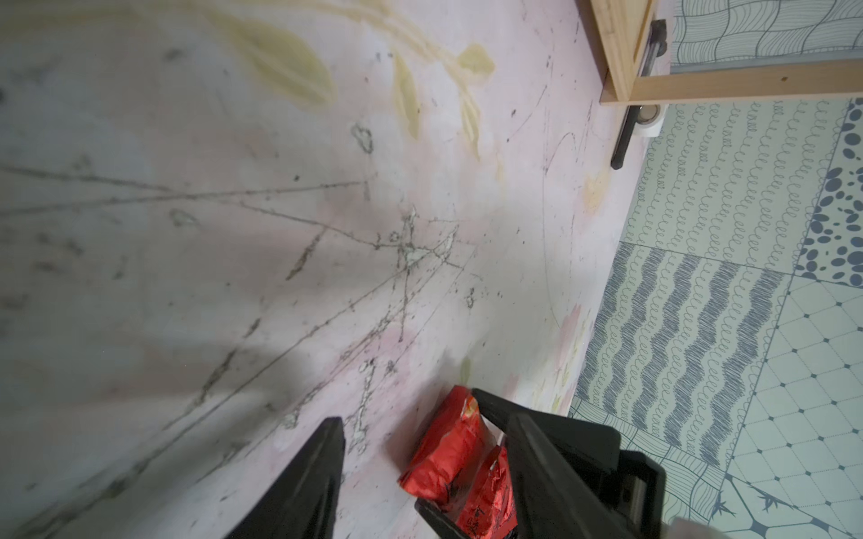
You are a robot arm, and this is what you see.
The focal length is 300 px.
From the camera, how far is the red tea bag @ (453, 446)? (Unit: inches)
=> 6.2 in or so.
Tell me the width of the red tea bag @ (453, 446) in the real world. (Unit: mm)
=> 33 mm wide.
